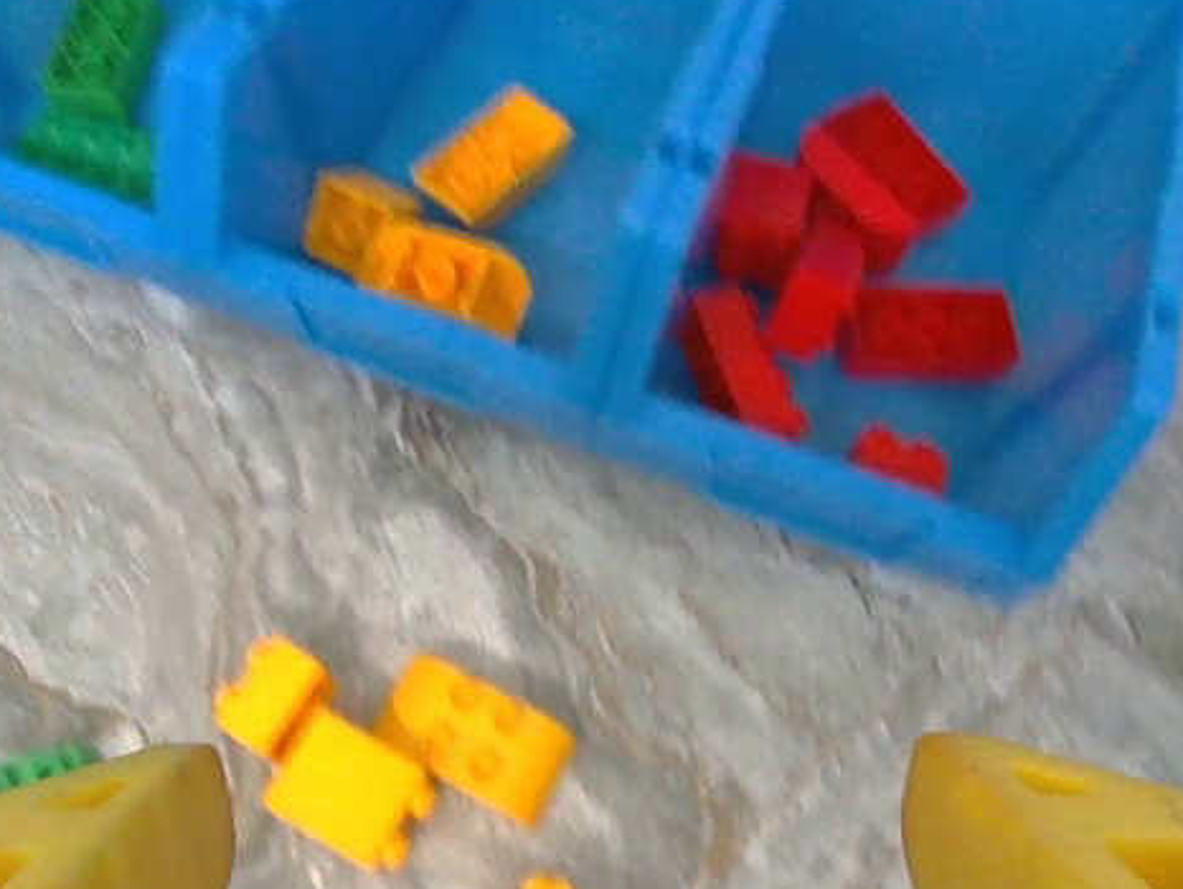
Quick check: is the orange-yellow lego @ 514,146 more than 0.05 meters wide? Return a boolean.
False
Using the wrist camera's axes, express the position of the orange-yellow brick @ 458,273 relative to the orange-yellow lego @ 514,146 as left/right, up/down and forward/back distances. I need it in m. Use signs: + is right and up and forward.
(-0.018, -0.059, -0.049)
